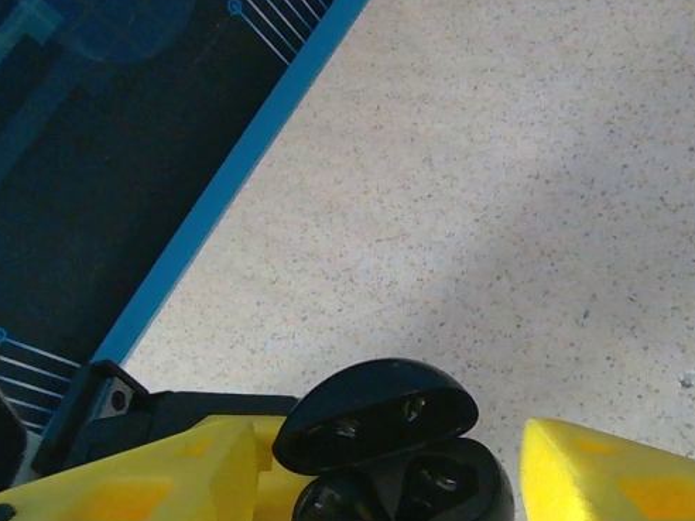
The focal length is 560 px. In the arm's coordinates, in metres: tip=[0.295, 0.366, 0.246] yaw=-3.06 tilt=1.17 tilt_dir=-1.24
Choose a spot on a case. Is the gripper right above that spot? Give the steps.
Case: at (399, 497)
Where the gripper would land: (461, 483)
Error right in the image ≈ -0.014 m
Error up in the image ≈ -0.002 m
Image right, in the arm's axes = (cos(yaw), sin(yaw)) = (cos(-3.06), sin(-3.06)) = (-0.997, -0.082)
Image up, in the arm's axes = (-sin(yaw), cos(yaw)) = (0.082, -0.997)
Move = error right * image right + error up * image up = -0.014 * (-0.997, -0.082) + (-0.002) * (0.082, -0.997) = (0.014, 0.003) m
New position = tip + move = (0.295, 0.366) + (0.014, 0.003) = (0.309, 0.369) m
Length of the move = sqrt(0.014^2 + 0.003^2) = 0.014 m
Lined up (within 0.02 m)? 0.014 < 0.02, so yes
